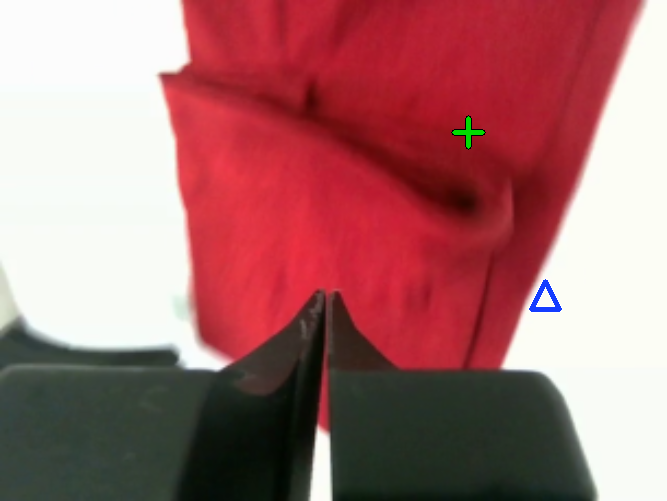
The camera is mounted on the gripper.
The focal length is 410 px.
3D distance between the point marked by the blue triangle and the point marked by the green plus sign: 8.9 centimetres.
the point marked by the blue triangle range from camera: 20.0 centimetres.
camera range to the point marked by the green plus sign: 18.4 centimetres.
